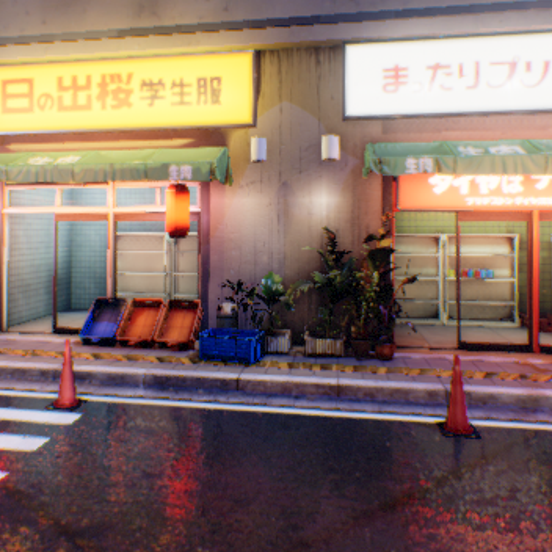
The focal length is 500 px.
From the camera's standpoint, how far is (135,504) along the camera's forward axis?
4331 mm

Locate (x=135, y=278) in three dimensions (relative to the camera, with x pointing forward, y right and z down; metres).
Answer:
(12.53, -3.57, 0.00)

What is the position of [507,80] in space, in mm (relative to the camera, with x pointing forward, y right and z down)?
(8284, 3833, -3290)

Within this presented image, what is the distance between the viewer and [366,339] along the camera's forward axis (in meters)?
8.55

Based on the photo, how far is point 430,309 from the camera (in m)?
11.9

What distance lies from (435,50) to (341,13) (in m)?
1.74

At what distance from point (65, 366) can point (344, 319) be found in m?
4.44

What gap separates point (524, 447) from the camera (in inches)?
223

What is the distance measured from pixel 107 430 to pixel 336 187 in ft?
17.9

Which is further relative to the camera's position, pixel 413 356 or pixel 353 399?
pixel 413 356

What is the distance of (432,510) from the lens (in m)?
4.40

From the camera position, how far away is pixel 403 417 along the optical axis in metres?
6.42

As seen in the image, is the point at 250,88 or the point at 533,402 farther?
the point at 250,88

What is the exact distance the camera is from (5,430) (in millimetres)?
5729

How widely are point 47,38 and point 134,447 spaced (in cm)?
784

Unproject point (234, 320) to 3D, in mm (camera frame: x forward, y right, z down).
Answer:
(8906, -755, 731)

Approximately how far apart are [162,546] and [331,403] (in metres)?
3.39

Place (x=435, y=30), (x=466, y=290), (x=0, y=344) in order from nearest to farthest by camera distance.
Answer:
1. (x=435, y=30)
2. (x=0, y=344)
3. (x=466, y=290)

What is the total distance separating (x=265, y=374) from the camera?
7.39m

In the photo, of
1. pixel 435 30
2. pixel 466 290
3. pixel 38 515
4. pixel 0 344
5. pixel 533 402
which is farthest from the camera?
pixel 466 290

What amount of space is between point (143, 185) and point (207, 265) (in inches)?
78.5

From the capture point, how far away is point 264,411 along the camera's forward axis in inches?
257

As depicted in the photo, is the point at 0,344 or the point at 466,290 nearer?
the point at 0,344
